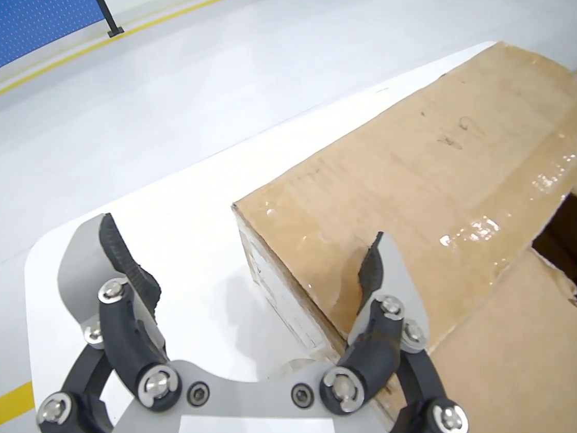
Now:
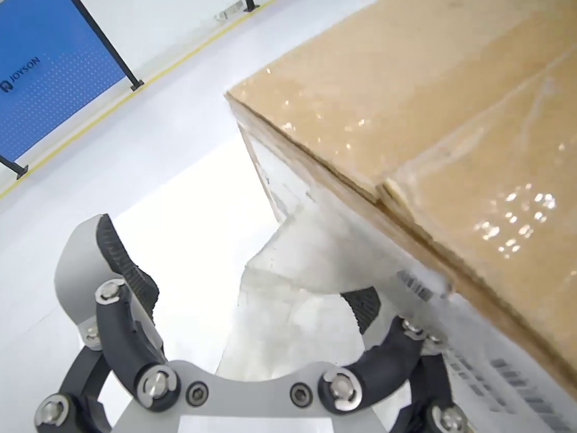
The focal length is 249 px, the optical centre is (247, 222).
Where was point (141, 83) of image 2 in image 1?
[120, 30]
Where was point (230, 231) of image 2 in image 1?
[201, 265]
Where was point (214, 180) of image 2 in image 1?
[192, 202]
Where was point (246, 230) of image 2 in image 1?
[217, 268]
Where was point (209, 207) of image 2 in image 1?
[183, 233]
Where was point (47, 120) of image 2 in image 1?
[4, 50]
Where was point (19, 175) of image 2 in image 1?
out of view
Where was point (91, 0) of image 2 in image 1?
out of view
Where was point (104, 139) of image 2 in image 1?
[68, 86]
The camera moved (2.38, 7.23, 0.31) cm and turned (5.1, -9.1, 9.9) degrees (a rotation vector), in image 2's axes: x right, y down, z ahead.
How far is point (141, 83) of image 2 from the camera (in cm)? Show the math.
In image 1: (120, 30)
Lens distortion: too large to triangulate
Depth by eye ≈ 243.6 cm
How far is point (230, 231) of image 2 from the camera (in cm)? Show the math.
In image 1: (201, 265)
Lens distortion: small
Without the rotation = (201, 265) rotated by (-5.1, 9.1, -9.9) degrees = (250, 291)
Shift in y = 291 − 231 = 60 px
Pixels from centre = 291 − 222 = 69 px
Depth = (focal length × move down − pixels from centre × move ahead) ÷ shift = (249 × 7.23 − 69 × 0.31) ÷ 60 = (1800.27 − 21.39) ÷ 60 = 1778.88 ÷ 60 = 29.6 cm
